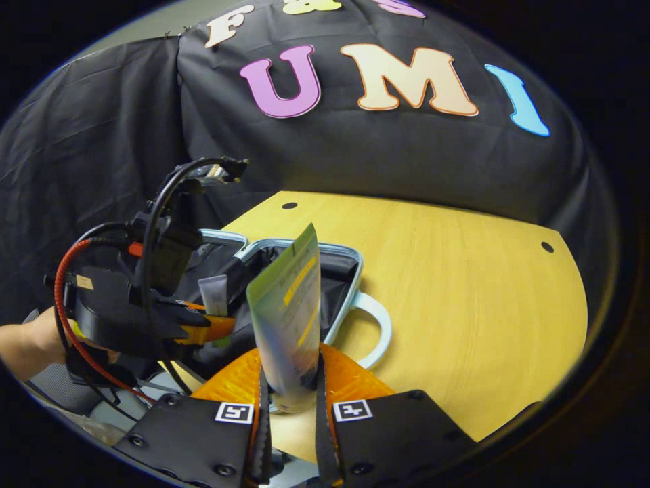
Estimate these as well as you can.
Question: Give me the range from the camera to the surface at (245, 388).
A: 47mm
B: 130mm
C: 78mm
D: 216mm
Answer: C

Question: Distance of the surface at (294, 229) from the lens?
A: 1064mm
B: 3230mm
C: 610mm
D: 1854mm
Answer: C

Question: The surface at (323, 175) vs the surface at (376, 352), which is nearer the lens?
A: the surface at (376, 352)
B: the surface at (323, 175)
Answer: A

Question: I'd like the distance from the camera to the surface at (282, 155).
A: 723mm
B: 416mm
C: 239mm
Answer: A

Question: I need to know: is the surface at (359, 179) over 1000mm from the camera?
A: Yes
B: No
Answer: B

